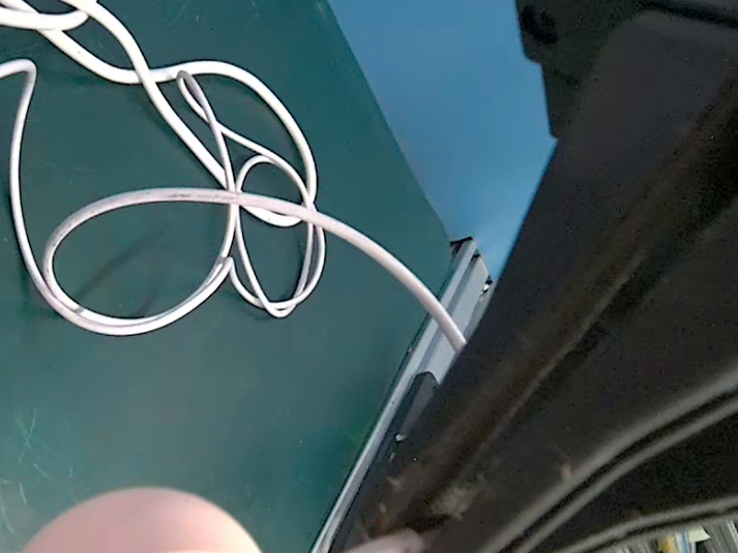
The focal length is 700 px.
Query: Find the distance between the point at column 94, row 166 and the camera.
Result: 13.3 inches
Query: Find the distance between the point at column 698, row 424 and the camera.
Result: 4.0 inches
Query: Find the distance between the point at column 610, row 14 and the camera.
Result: 4.9 inches
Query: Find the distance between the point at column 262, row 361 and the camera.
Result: 16.5 inches
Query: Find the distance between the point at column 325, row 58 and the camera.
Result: 23.4 inches
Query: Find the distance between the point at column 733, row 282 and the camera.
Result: 3.8 inches
